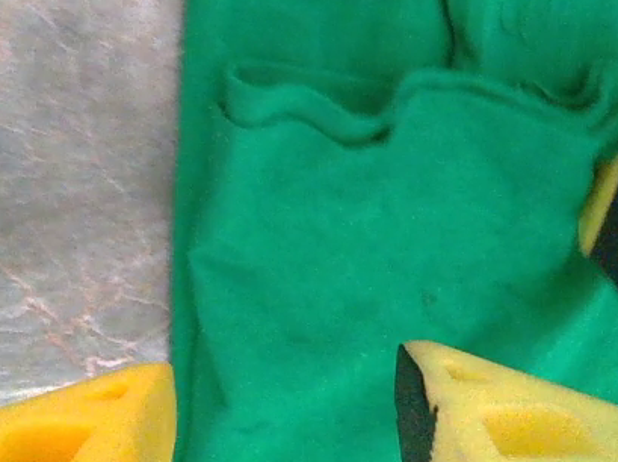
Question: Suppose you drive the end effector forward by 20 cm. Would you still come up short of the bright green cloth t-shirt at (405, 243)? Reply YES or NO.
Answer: NO

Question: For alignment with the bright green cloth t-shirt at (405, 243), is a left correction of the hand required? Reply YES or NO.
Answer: NO

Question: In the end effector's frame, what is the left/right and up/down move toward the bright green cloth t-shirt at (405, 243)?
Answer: right: 4.0 cm, down: 4.0 cm

